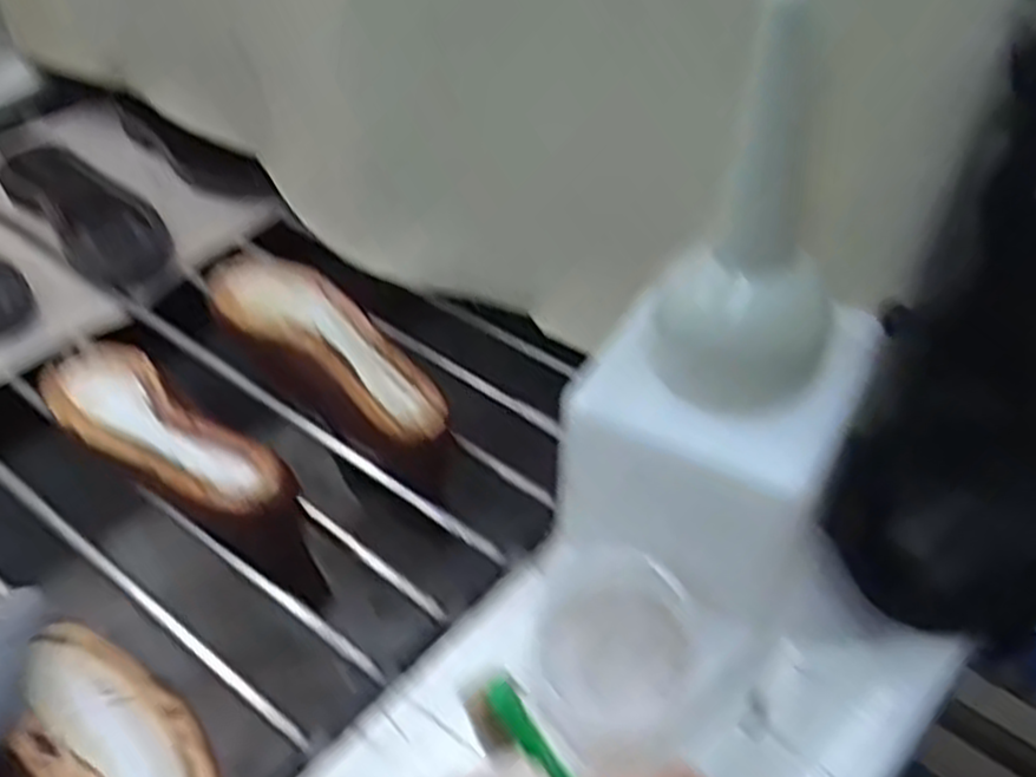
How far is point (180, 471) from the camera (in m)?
0.653
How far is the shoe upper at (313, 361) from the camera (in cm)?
73.6
